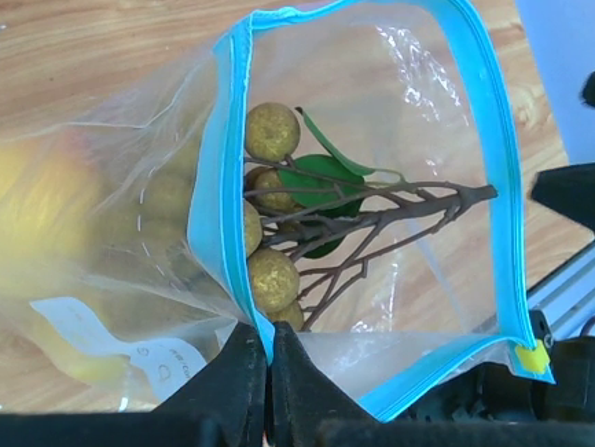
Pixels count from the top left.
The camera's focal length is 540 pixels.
At what distance from the camera does the spot at pixel [22, 134] appear? In centimeters, please. Use a full sentence. From where the picture was taken, the spot at pixel [22, 134] is about 32.2 cm away.
I need to know which is nearer the camera, the spot at pixel [568, 106] or the spot at pixel [316, 194]. Use a full sentence. Of the two, the spot at pixel [568, 106] and the spot at pixel [316, 194], the one nearest the camera is the spot at pixel [316, 194].
Find which of the spot at pixel [478, 54] and the spot at pixel [318, 162] lies farther from the camera. Use a full sentence. Given the spot at pixel [478, 54] and the spot at pixel [318, 162], the farther one from the lens is the spot at pixel [318, 162].
How far does the camera sit from the spot at pixel [300, 427]? In centimeters, please. Use a full sentence. The spot at pixel [300, 427] appears at a camera distance of 7.4 cm.
